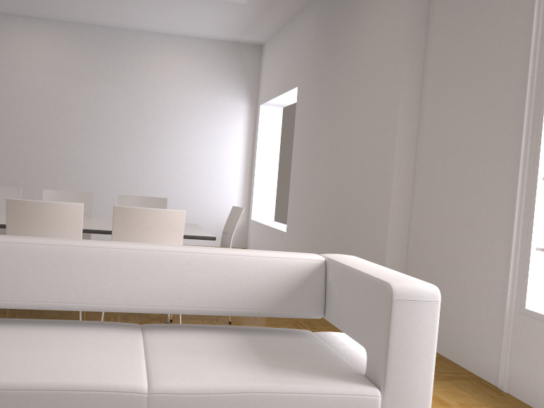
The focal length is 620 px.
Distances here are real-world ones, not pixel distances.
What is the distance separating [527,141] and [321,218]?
3348mm

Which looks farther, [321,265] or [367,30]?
[367,30]

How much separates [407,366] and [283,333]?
70 centimetres

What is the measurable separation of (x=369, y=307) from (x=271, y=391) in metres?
0.47

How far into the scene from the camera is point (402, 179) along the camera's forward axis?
204 inches

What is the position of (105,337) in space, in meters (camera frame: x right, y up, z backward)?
(-0.62, -0.50, -2.30)

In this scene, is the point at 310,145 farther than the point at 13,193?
Yes

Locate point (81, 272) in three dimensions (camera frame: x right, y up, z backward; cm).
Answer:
(-74, -27, -239)

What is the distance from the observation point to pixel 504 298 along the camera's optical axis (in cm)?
390

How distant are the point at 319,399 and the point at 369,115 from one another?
13.5 feet

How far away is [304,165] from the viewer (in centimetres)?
770

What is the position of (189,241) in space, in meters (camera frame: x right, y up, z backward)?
(-1.40, -0.64, -10.58)

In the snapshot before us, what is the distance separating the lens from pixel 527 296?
12.1 ft

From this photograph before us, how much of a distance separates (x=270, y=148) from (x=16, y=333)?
852 centimetres

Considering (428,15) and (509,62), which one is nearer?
(509,62)

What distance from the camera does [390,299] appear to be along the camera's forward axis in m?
2.03

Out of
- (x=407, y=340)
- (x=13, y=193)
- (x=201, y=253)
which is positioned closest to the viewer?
(x=407, y=340)

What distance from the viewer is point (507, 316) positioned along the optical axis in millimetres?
3802

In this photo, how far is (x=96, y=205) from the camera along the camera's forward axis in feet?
33.4

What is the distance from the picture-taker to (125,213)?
4036 millimetres

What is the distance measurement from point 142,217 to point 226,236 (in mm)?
1383

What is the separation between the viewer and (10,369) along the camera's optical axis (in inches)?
72.7

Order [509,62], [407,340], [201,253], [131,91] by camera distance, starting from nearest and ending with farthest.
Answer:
[407,340]
[201,253]
[509,62]
[131,91]
